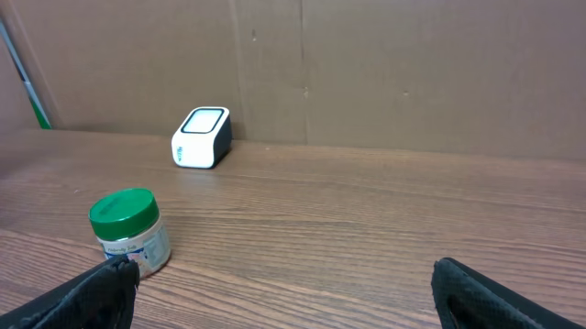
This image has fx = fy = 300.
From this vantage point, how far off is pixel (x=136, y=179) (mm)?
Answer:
552 millimeters.
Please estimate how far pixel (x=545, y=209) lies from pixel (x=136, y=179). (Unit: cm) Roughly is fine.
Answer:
65 centimeters.
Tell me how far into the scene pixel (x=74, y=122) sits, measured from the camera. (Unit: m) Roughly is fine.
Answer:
0.86 meters.
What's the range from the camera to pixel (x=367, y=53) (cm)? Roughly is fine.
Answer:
54 centimeters.
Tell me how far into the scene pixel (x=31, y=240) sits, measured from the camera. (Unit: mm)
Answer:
406 millimeters.
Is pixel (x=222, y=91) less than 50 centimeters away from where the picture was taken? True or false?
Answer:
False.
